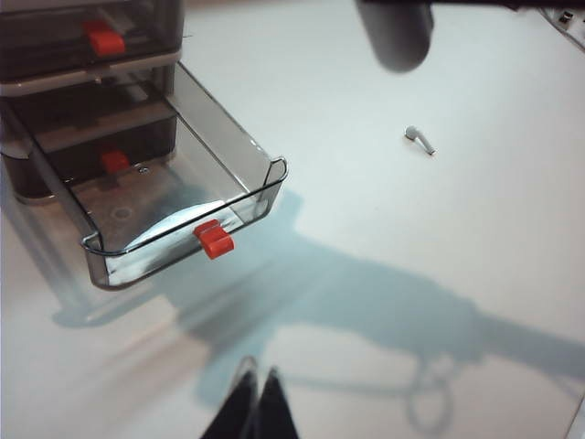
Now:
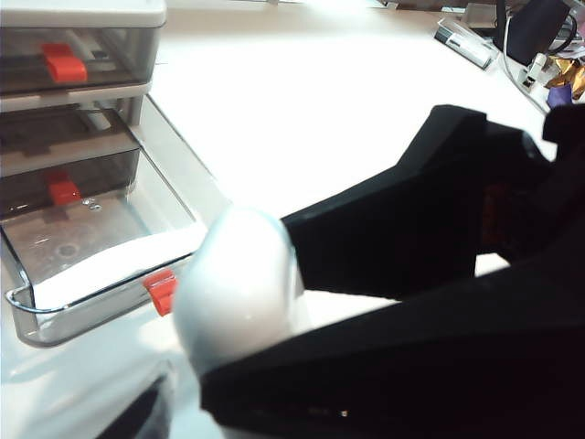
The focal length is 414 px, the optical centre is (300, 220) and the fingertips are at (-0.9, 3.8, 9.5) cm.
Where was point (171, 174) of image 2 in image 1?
[208, 137]
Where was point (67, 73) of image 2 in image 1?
[107, 47]
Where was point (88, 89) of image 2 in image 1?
[126, 61]
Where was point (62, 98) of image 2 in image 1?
[105, 71]
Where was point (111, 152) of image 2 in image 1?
[151, 120]
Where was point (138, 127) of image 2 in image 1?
[173, 95]
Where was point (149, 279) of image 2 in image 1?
[198, 227]
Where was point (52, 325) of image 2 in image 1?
[119, 269]
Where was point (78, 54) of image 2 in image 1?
[114, 29]
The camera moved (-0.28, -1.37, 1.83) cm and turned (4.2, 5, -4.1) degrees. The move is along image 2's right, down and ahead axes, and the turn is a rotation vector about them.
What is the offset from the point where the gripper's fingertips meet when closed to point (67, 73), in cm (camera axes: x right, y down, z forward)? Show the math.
Match in image 1: (107, 47)
Lens distortion: small
With the camera's turn undone = (107, 47) rotated by (-4.2, -5, 4.1) degrees = (80, 60)
Disparity in x = 80 - 67 = 13 px
Pixels from centre = 80 - 300 = -220 px
Depth = (focal length × move right - pixels from centre × move ahead) / disparity = (414 × (-0.28) - (-220) × 1.83) / 13 = (-115.92 - (-402.6)) / 13 = 286.68 / 13 = 22.1 cm
Right of the camera = (x - centre x) × depth / focal length = (67 - 300) × 22.1 / 414 = -12.4 cm
Down from the camera = (y - centre y) × depth / focal length = (73 - 220) × 22.1 / 414 = -7.8 cm
From the fingertips = (right, down, depth) - fingertips = (-12.4, -7.8, 22.1) - (-0.9, 3.8, 9.5) = (-11.5, -11.6, 12.6) cm
Between the fingers? no
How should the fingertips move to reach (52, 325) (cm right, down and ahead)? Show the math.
Match in image 1: (119, 269)
Lens distortion: small
With the camera's turn undone = (119, 269) rotated by (-4.2, -5, 4.1) degrees = (68, 288)
Disparity in y = 288 - 325 = -37 px
Pixels from centre = 288 - 220 = 68 px
Depth = (focal length × move down - pixels from centre × move ahead) / disparity = (414 × (-1.37) - 68 × 1.83) / (-37) = (-567.18 - 124.44) / (-37) = -691.62 / (-37) = 18.7 cm
Right of the camera = (x - centre x) × depth / focal length = (52 - 300) × 18.7 / 414 = -11.2 cm
Down from the camera = (y - centre y) × depth / focal length = (325 - 220) × 18.7 / 414 = 4.7 cm
From the fingertips = (right, down, depth) - fingertips = (-11.2, 4.7, 18.7) - (-0.9, 3.8, 9.5) = (-10.3, 0.9, 9.2) cm
Between the fingers? no
